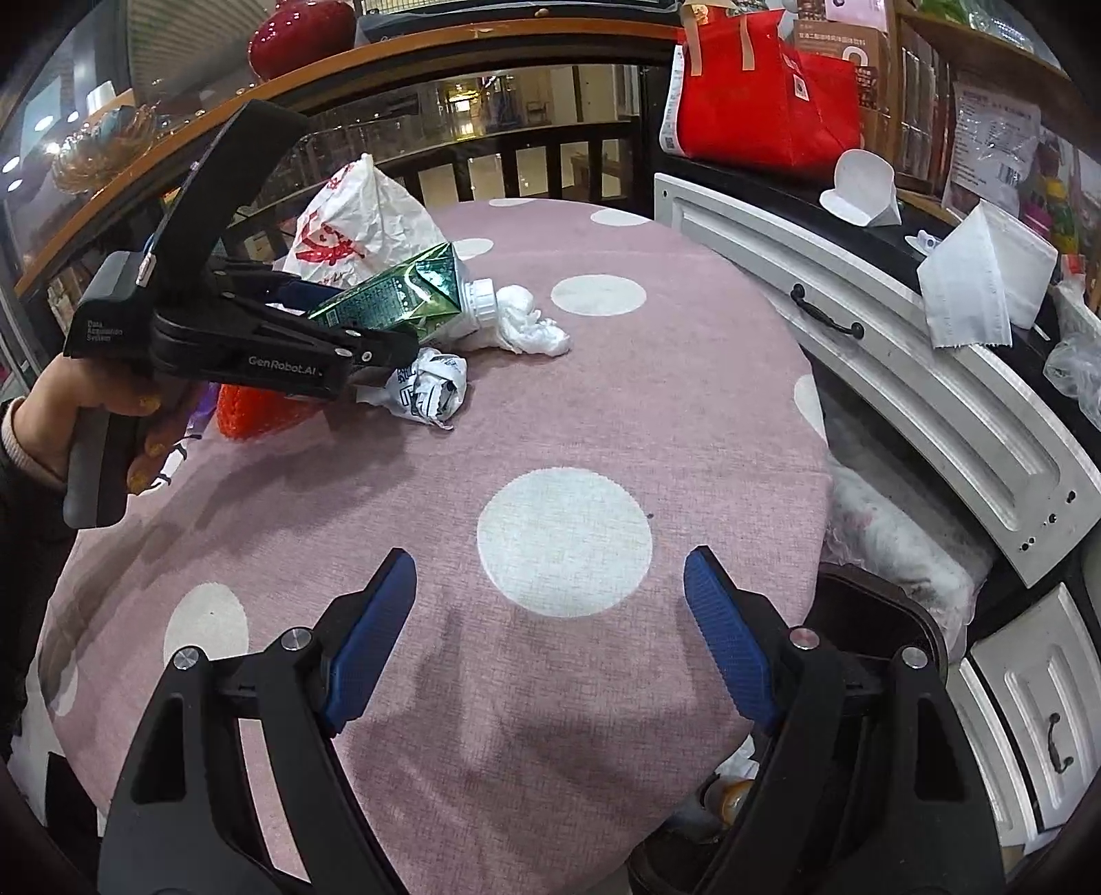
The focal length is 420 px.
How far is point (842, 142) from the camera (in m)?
0.372
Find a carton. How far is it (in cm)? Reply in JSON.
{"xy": [393, 297], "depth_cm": 19.8}
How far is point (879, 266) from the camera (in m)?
0.316
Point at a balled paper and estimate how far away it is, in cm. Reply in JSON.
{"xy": [431, 390], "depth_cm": 20.5}
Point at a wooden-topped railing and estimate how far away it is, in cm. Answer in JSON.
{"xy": [482, 159], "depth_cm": 99.2}
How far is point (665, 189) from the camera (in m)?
0.591
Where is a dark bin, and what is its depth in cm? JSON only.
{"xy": [874, 641], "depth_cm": 29.3}
